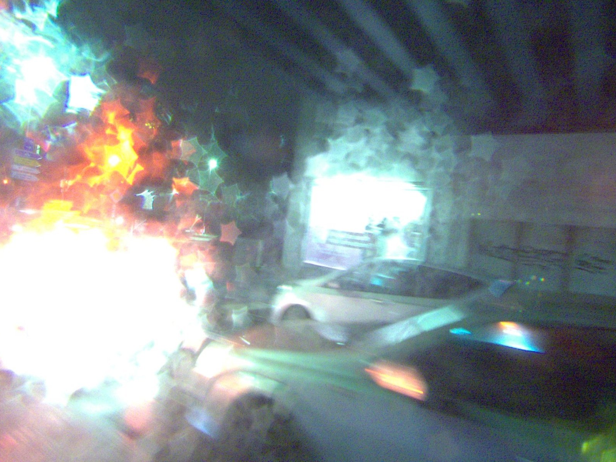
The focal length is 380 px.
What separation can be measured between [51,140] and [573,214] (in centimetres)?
3088

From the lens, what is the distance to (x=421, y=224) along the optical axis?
428 inches

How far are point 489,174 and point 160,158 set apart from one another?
193 feet

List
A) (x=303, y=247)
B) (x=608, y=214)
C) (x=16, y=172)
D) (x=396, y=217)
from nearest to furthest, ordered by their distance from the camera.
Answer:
(x=608, y=214)
(x=396, y=217)
(x=303, y=247)
(x=16, y=172)

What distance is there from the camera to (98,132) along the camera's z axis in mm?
57732

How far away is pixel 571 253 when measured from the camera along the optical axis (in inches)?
367

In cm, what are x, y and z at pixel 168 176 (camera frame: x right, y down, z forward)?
(-2299, -873, 6184)

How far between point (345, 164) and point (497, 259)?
5102mm

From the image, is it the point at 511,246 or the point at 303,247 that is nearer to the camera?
the point at 511,246

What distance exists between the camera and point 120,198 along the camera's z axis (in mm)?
14091

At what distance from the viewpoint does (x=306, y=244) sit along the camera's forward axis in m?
12.5

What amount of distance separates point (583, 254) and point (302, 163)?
8074 millimetres

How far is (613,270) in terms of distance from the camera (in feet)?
29.4

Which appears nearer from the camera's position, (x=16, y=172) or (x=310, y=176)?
(x=310, y=176)

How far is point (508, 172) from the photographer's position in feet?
33.1

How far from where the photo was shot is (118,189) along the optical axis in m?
14.0

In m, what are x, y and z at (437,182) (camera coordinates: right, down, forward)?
(3.61, -1.29, 10.86)

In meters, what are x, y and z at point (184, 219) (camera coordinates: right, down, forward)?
(-21.40, -1.97, 64.66)

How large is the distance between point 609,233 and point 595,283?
1131 millimetres

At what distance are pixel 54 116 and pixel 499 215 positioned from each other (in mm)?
29212

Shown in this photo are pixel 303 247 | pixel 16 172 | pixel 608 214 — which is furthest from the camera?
pixel 16 172

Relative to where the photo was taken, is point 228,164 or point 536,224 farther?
point 228,164

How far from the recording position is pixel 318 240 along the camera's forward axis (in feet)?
40.4
